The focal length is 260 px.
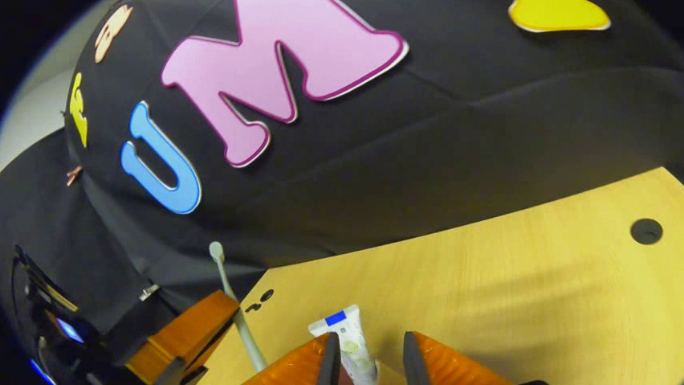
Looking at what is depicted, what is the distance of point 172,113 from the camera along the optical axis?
1.413 feet

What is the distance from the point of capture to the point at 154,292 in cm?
83.1

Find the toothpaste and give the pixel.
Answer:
(351, 341)

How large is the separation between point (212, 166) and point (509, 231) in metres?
0.596

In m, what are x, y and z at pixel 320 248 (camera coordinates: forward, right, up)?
(0.638, -0.055, -0.161)

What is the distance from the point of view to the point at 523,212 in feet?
1.264

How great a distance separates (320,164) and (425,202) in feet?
0.651

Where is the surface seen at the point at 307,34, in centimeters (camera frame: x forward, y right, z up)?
(29.4, -5.4, 25.2)

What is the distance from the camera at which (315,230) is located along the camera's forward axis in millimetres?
574

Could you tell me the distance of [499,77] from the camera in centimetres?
26.4

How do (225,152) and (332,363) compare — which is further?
(225,152)

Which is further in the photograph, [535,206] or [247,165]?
[247,165]

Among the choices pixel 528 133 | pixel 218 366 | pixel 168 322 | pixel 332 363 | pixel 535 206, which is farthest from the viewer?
pixel 168 322

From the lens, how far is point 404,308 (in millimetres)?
365

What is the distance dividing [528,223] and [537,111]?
21.6cm

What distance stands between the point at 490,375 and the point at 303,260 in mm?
687

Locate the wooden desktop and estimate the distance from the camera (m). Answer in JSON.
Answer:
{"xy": [533, 301], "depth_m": 0.228}

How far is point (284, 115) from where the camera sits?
1.272ft

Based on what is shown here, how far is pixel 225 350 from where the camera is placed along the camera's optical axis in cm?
52.8
